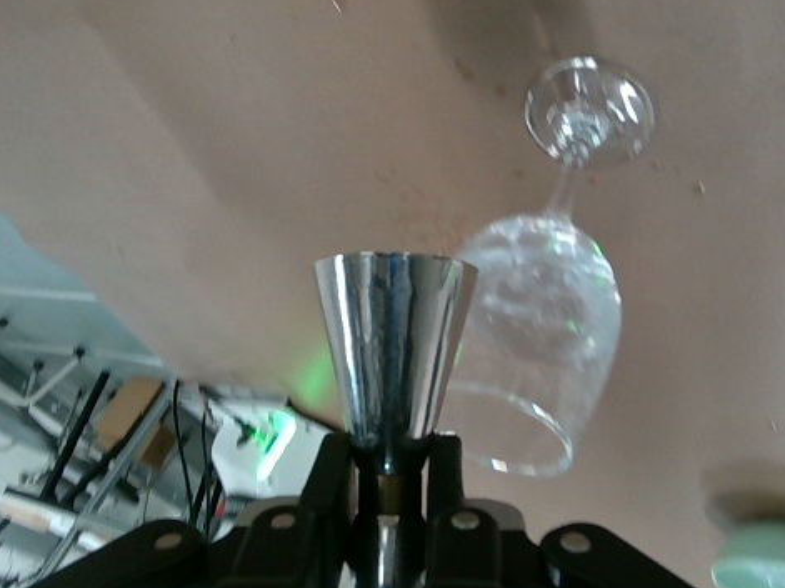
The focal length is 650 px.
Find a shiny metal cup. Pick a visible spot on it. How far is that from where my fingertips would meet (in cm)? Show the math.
Where the fingertips would meet: pixel (389, 497), depth ≈ 16.4 cm
Shiny metal cup: pixel (397, 305), depth ≈ 14.0 cm
Forward = object depth - fingertip depth = 14.0 - 16.4 = -2.4 cm
Right of the fingertips ≈ 0.3 cm
Down from the fingertips ≈ -5.1 cm
Distance = √(forward² + right² + down²) = √((-2.4)² + 0.3² + (-5.1)²) = 5.6 cm
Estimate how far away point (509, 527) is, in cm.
12.8
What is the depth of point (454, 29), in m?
0.341
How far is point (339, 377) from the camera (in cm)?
15.0
